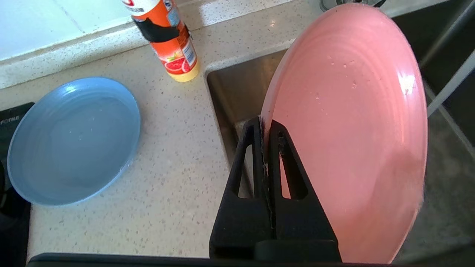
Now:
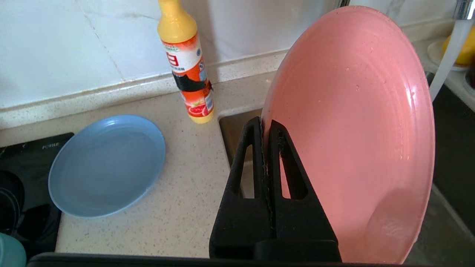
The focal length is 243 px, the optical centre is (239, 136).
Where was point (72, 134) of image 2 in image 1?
[33, 104]
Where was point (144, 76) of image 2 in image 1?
[109, 25]
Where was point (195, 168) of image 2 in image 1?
[179, 139]
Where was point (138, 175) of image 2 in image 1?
[113, 151]
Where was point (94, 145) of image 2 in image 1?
[60, 117]
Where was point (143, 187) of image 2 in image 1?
[119, 164]
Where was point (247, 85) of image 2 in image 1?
[239, 27]
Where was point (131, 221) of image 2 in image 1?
[109, 205]
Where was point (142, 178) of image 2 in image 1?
[118, 153]
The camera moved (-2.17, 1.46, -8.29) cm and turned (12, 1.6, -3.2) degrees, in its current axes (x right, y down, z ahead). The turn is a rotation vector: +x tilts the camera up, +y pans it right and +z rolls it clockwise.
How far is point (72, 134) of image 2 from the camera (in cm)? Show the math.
In image 1: (33, 104)
Lens distortion: small
Corrected for the turn = (33, 104) rotated by (-12, -1.6, 3.2) degrees = (24, 143)
Disparity in x = 24 - 72 = -48 px
Pixels from centre = 24 - 239 = -215 px
Depth = (focal length * move right - pixels from centre * move ahead) / disparity = (243 * (-2.17) - (-215) * (-8.29)) / (-48) = (-527.31 - 1782.35) / (-48) = -2309.66 / (-48) = 48.1 cm
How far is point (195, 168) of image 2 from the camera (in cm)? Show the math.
In image 1: (179, 139)
Lens distortion: small
Corrected for the turn = (179, 139) rotated by (-12, -1.6, 3.2) degrees = (169, 187)
Disparity in x = 169 - 195 = -26 px
Pixels from centre = 169 - 239 = -70 px
Depth = (focal length * move right - pixels from centre * move ahead) / disparity = (243 * (-2.17) - (-70) * (-8.29)) / (-26) = (-527.31 - 580.3) / (-26) = -1107.61 / (-26) = 42.6 cm
